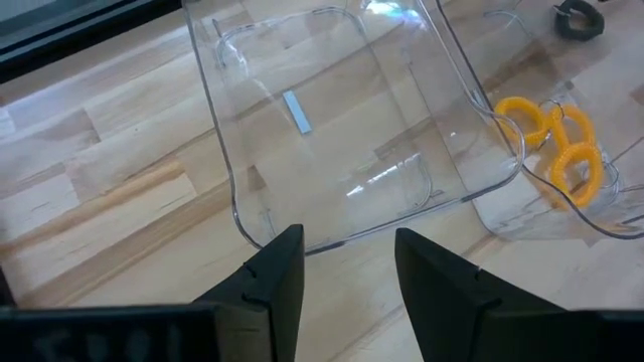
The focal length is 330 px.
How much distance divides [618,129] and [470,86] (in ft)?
0.50

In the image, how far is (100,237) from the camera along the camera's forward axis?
0.842 ft

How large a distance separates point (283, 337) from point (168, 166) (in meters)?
0.24

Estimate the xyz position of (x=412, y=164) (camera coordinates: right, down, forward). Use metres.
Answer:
(0.078, -0.018, 0.292)

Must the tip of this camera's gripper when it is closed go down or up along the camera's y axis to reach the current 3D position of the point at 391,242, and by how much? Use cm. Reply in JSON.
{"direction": "down", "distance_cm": 3.0}

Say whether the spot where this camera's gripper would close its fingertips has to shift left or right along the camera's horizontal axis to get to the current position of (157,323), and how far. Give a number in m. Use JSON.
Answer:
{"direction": "left", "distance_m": 0.028}

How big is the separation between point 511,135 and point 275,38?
24.5 centimetres

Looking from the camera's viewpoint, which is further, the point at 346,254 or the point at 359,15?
the point at 359,15

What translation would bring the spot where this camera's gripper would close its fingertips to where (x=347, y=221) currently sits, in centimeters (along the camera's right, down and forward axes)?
(0.9, 1.2, 16.4)

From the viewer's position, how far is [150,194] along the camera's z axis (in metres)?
0.27

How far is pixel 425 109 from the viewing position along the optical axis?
0.31 meters

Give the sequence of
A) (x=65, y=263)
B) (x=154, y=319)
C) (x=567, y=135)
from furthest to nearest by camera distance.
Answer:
1. (x=567, y=135)
2. (x=65, y=263)
3. (x=154, y=319)

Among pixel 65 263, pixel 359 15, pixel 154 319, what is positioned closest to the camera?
pixel 154 319

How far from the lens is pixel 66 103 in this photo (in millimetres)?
287

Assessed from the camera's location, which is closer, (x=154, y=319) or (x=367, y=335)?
(x=154, y=319)

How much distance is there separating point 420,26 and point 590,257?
0.883ft

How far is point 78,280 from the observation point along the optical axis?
0.25 m

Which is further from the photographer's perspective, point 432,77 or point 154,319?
point 432,77

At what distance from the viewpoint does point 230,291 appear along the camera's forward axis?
2.50 inches

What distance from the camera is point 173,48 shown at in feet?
1.02

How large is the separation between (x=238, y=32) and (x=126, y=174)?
17.1 centimetres

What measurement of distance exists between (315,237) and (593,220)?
24.9cm

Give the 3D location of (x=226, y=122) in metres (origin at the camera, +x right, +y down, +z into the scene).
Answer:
(-0.088, -0.056, 0.292)

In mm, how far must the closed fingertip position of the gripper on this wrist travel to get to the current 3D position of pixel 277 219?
168

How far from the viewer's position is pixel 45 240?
0.25 metres

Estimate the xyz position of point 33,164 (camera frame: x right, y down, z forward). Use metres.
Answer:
(-0.243, -0.017, 0.270)

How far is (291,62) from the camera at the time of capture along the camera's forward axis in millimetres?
314
